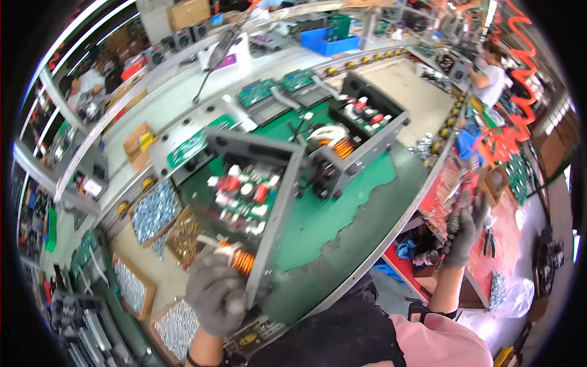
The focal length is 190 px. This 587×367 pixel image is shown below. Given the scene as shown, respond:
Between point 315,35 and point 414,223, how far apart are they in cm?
98.9

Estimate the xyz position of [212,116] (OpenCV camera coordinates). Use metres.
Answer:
(-0.246, -0.200, 0.468)

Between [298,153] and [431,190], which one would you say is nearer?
[298,153]

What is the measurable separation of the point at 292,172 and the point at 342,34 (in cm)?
105.1

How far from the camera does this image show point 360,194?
1.444 ft

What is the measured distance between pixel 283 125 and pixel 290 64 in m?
0.396

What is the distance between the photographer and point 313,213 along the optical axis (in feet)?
1.409

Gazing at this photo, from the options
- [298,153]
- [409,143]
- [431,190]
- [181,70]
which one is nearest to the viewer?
[298,153]

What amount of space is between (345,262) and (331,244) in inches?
2.03

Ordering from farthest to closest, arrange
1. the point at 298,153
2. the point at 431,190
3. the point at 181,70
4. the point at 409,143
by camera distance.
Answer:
the point at 181,70
the point at 409,143
the point at 431,190
the point at 298,153

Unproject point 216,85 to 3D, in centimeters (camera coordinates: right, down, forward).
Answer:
(-38.5, -47.9, 72.7)

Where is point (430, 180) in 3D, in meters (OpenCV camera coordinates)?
(0.414, -0.022, 0.487)

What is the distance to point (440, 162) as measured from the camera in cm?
51.8

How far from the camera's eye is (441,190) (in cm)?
48.6

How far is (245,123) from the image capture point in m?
0.494

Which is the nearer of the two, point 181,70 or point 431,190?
point 431,190

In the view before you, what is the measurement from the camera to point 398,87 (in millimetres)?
826

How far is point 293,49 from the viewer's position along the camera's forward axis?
75.4cm

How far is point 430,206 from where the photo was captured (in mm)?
459

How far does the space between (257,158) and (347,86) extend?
0.355 meters

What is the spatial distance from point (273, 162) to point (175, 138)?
1.034 feet

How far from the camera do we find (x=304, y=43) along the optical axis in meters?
0.760

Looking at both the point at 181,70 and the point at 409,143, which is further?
the point at 181,70
